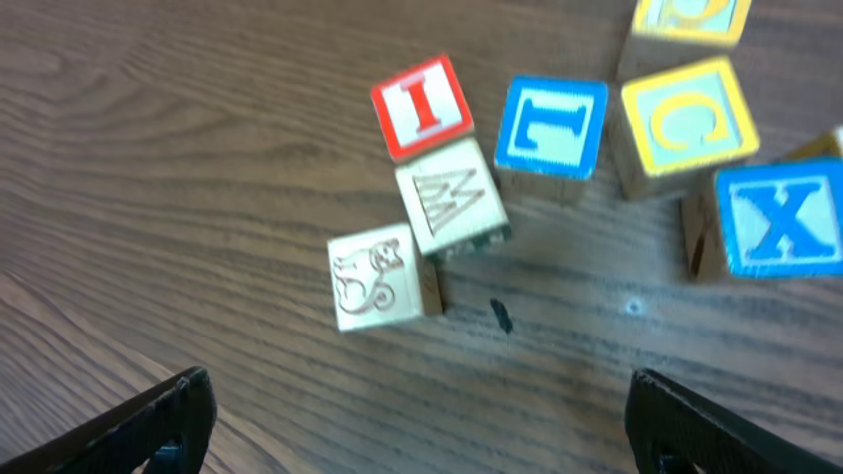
Quick sanity check: is the pale whitish block located at (385,285) closer than 1 inch to the end effector tips? (Y/N)
=> N
